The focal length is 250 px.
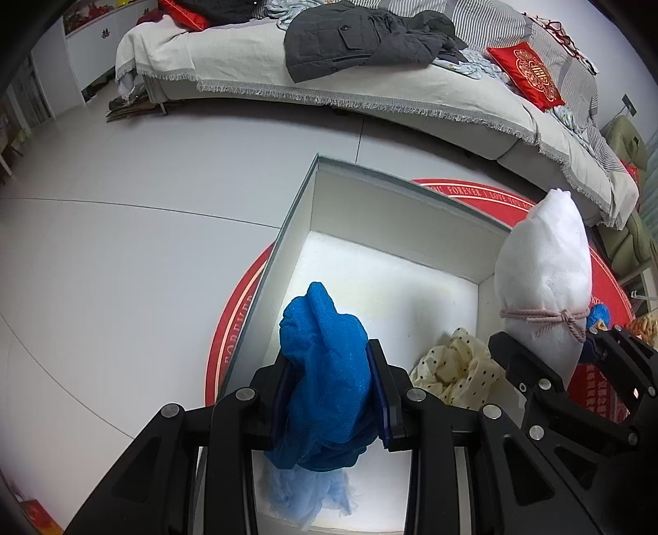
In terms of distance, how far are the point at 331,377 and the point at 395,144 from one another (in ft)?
3.695

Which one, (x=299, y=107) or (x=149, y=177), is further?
(x=299, y=107)

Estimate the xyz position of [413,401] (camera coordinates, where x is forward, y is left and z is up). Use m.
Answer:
(0.072, -0.026, -0.039)

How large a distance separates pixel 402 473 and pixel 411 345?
0.119m

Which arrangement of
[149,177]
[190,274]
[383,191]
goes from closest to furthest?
[383,191]
[190,274]
[149,177]

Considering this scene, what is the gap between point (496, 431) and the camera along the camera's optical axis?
52mm

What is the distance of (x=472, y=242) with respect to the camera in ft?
0.618

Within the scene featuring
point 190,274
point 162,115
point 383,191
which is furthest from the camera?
point 162,115

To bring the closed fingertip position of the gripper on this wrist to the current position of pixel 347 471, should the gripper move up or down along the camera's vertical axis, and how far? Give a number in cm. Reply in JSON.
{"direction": "down", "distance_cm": 12.0}

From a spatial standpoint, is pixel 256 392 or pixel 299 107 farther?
pixel 299 107

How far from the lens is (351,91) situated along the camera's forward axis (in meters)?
0.717

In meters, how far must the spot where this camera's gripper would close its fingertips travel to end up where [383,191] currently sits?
0.115

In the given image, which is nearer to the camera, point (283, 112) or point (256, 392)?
point (256, 392)

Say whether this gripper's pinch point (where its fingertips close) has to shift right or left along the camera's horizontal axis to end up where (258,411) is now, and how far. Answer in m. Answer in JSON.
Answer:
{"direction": "left", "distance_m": 0.023}

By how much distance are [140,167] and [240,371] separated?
3.726 feet

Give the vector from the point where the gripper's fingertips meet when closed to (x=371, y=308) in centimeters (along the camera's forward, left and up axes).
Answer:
(9.2, -3.6, 1.1)

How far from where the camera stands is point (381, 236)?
22.2cm

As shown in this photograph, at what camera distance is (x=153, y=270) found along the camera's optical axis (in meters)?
0.618

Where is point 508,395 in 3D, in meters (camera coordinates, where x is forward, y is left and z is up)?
(0.148, -0.139, -0.090)

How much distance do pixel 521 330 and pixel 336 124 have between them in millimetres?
1134

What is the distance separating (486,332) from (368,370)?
0.610 feet

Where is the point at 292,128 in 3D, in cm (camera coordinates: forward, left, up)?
(92.8, 16.7, 65.0)

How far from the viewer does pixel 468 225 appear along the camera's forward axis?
174mm

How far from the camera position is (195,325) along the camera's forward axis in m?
0.581

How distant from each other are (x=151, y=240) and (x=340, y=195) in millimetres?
748

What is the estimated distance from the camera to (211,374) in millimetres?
183

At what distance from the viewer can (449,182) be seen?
0.313m
